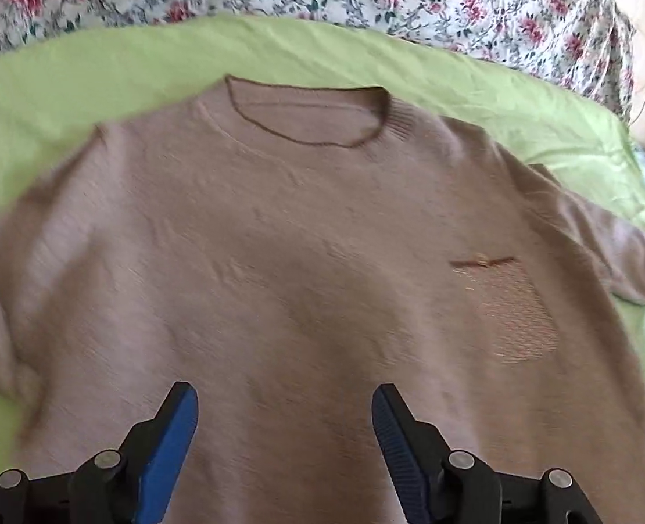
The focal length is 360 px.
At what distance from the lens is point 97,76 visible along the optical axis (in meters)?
0.258

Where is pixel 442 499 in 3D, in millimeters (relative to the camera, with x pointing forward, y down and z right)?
(64, 52, 28)

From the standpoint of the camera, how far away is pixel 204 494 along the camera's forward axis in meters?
0.130

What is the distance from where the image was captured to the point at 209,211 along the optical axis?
22.2 centimetres

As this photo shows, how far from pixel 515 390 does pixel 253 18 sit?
0.438 m

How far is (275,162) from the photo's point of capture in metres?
0.265

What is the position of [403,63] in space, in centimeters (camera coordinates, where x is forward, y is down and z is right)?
(38.4, -24.4, 10.4)

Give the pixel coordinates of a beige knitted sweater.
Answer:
[293, 268]

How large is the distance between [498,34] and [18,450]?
719 millimetres

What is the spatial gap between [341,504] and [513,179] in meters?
0.334

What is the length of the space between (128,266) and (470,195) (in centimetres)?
28.8

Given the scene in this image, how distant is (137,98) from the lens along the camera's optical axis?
0.261 metres

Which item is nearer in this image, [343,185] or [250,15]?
[343,185]

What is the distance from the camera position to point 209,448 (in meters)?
0.143

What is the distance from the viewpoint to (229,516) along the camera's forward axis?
127 mm

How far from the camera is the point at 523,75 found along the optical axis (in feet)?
1.572

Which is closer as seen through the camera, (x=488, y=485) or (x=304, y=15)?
(x=488, y=485)

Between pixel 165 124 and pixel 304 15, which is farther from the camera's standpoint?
pixel 304 15
